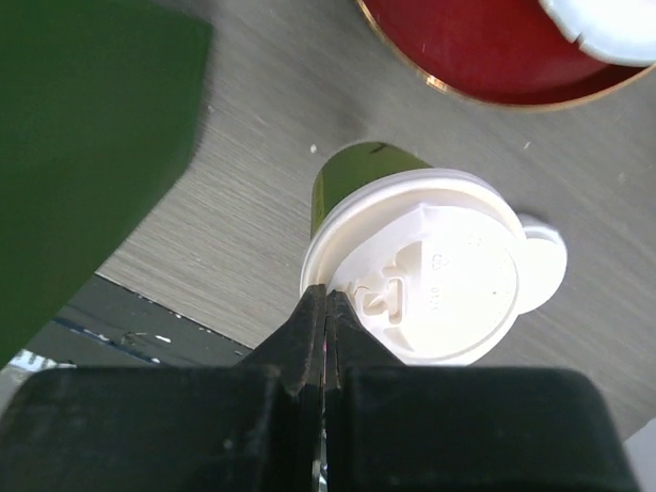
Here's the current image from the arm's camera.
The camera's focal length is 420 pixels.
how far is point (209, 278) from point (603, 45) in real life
Around 336 mm.
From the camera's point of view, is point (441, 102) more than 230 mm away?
yes
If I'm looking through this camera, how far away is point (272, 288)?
Roughly 374 mm from the viewpoint.
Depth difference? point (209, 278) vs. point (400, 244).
228 mm behind.
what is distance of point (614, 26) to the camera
Around 263 mm.
